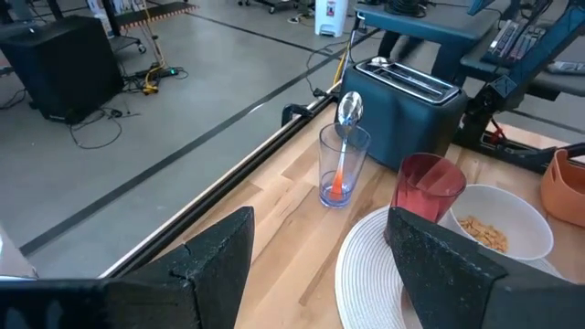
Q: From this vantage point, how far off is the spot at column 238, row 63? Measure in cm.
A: 293.1
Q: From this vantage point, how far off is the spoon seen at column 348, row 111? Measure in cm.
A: 52.2
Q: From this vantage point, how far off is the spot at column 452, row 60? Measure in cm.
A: 97.7
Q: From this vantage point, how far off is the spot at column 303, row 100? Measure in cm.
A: 246.6
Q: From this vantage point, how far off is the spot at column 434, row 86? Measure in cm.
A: 57.3
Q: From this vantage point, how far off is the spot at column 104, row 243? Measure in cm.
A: 141.9
